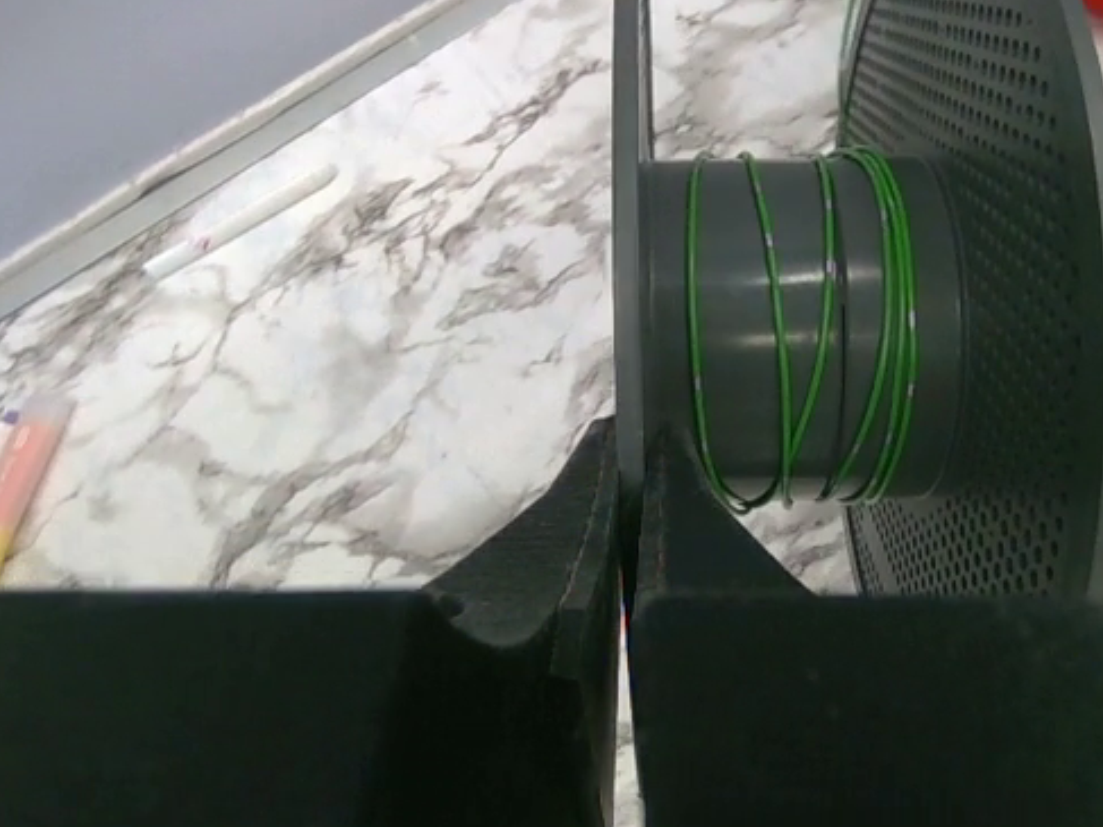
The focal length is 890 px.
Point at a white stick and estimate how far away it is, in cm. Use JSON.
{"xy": [189, 250], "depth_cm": 53.5}
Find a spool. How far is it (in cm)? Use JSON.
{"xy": [970, 80], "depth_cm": 16.1}
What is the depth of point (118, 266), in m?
0.54
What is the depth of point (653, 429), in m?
0.14
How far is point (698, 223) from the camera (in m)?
0.18
